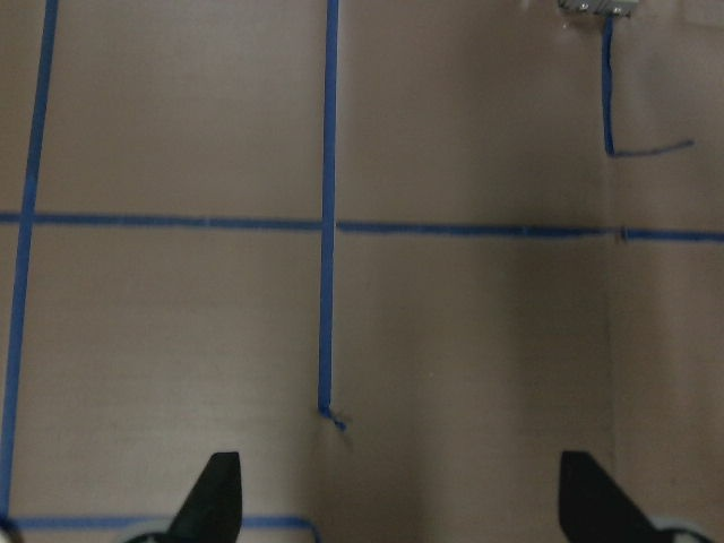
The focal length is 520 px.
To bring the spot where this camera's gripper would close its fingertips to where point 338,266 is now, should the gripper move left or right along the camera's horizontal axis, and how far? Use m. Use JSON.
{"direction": "left", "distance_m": 0.034}

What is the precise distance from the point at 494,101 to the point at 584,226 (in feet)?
0.442

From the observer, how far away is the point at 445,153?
453 millimetres

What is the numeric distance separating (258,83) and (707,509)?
0.518m

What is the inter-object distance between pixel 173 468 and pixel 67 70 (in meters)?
0.339

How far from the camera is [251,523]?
403 millimetres

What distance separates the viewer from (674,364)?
44.3cm

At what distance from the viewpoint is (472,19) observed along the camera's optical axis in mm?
471

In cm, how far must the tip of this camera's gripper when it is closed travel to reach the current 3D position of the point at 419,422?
27.0

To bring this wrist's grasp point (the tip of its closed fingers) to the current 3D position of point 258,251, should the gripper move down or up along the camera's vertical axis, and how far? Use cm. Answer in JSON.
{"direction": "up", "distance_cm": 7.5}

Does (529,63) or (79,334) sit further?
(529,63)

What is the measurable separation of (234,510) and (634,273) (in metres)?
0.416

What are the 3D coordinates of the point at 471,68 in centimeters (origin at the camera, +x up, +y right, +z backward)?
(18.2, 9.4, -46.5)

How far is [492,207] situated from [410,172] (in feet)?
0.252

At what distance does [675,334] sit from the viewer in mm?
447

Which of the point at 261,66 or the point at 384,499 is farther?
the point at 261,66

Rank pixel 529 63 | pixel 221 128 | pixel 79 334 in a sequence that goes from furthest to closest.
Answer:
1. pixel 529 63
2. pixel 221 128
3. pixel 79 334

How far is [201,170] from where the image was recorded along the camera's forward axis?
0.435m

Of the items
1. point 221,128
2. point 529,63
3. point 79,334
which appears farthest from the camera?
point 529,63

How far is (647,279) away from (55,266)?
19.29 inches

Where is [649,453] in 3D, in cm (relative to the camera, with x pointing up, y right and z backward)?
(-14.8, 23.5, -43.2)

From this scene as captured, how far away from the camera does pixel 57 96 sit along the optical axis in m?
0.435

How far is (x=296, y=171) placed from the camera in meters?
0.441

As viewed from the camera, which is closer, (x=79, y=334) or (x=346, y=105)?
(x=79, y=334)

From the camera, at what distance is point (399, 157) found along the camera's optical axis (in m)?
0.449

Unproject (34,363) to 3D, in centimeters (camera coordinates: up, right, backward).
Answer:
(-7.0, -25.6, -40.6)

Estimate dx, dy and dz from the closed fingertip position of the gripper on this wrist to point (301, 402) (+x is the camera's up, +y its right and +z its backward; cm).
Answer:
(-4.5, -6.3, -25.6)
